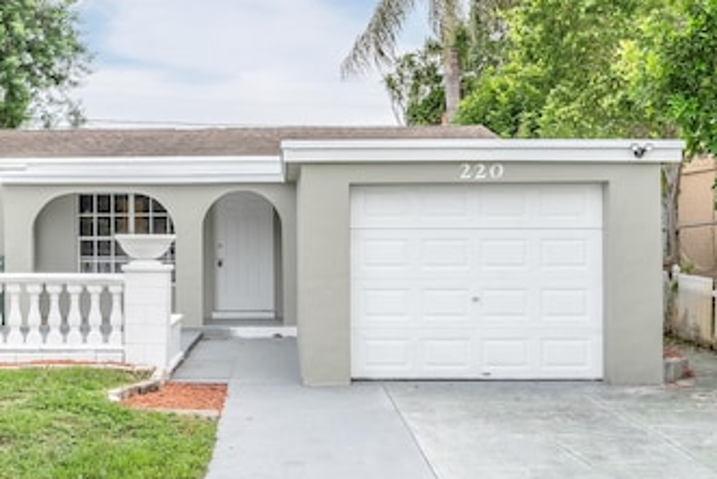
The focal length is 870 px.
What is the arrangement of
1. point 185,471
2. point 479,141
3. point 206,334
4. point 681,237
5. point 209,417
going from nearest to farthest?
point 185,471, point 209,417, point 479,141, point 206,334, point 681,237

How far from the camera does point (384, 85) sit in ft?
110

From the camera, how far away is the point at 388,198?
9931mm

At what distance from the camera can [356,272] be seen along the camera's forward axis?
9.86 metres

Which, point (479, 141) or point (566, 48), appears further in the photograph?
point (566, 48)

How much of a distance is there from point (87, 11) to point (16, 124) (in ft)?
17.4

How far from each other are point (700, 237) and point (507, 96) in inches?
286

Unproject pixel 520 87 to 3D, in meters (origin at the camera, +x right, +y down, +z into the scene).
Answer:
(3.20, -3.04, 17.92)

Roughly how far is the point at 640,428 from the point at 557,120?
7.92 metres

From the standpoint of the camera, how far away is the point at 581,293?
1012cm

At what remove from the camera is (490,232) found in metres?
10.0

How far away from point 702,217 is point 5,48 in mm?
23076

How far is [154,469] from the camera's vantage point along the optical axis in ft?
19.5

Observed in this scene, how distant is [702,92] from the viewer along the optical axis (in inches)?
373

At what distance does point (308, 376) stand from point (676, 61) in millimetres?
5127

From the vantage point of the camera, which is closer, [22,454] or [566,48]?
[22,454]

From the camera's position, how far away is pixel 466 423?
7965 millimetres

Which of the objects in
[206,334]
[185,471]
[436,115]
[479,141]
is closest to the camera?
[185,471]

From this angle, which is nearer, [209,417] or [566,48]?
[209,417]

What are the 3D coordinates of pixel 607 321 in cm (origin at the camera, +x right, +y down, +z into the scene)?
(273, 91, 1007)

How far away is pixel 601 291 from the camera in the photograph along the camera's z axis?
10.1m

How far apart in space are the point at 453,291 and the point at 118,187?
20.3ft

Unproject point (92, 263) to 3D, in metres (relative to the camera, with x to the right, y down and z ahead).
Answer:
(-4.59, 0.41, 14.48)
